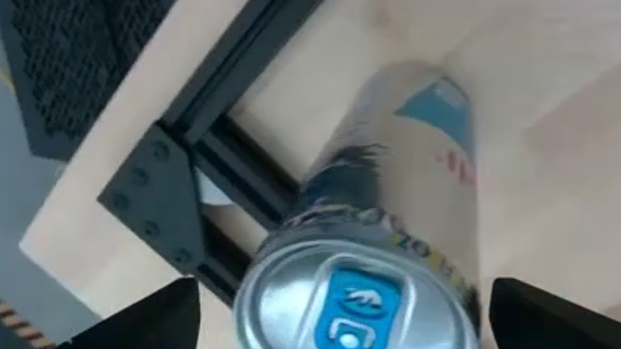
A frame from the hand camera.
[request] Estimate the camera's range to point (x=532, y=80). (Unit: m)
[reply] 0.214 m.
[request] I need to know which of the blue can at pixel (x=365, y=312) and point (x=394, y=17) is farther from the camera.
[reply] Point (x=394, y=17).
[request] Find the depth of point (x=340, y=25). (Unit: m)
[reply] 0.229 m.
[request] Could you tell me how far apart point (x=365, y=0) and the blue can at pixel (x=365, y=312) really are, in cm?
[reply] 15.0 cm.
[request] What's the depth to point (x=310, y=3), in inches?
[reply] 8.6 in.
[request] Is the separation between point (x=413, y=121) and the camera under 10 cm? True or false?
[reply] False.
